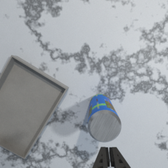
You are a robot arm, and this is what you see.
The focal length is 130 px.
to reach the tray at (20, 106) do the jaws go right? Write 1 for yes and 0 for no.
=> 0
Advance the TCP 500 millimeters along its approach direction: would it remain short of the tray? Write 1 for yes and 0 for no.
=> 0
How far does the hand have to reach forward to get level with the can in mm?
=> 87
